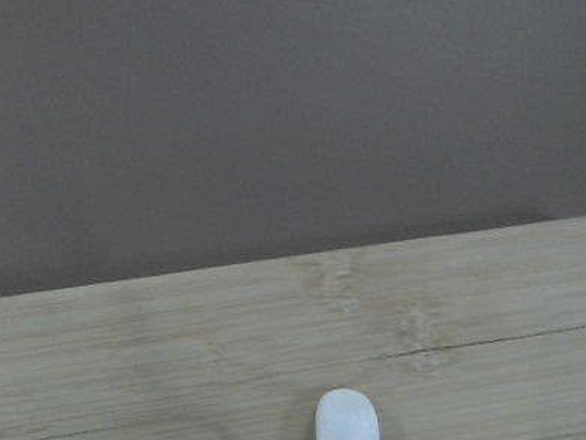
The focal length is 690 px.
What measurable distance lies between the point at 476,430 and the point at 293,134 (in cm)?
10.8

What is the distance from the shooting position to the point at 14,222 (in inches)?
8.45

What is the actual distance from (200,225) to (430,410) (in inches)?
3.56

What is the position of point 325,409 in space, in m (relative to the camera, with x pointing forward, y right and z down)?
(0.191, 0.009, 0.053)

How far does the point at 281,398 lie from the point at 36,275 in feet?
0.279

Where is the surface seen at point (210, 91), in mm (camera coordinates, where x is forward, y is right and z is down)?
(231, -27, -42)

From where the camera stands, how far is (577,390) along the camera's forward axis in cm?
20.8

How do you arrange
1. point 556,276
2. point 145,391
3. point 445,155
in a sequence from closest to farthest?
point 145,391, point 556,276, point 445,155

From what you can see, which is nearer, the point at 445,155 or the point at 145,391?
the point at 145,391

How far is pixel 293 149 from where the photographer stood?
0.755 ft

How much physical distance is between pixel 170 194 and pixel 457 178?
9.4 cm

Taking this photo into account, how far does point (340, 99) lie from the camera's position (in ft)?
0.773

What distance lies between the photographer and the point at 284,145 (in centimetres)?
23.0

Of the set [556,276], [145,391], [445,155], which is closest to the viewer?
[145,391]

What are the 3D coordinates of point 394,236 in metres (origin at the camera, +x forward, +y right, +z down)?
(0.228, 0.033, 0.005)

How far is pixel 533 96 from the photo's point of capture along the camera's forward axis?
24.3cm

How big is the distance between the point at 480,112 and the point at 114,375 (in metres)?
0.147

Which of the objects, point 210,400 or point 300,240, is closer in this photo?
point 210,400

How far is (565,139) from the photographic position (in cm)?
24.1

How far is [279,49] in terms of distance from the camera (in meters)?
0.237

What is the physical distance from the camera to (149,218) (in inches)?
8.66

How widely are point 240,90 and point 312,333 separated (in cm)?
8.5

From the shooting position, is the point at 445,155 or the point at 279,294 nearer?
the point at 279,294
